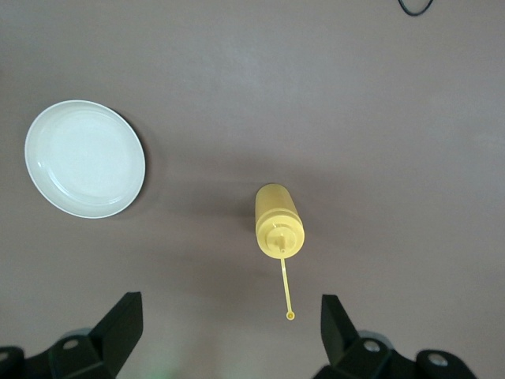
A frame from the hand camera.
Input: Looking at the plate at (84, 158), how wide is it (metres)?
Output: 0.200 m
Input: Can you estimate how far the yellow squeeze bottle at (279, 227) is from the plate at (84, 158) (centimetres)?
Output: 36.8 cm
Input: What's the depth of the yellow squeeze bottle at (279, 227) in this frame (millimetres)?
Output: 381 mm
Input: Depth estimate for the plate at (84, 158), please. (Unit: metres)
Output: 0.523 m
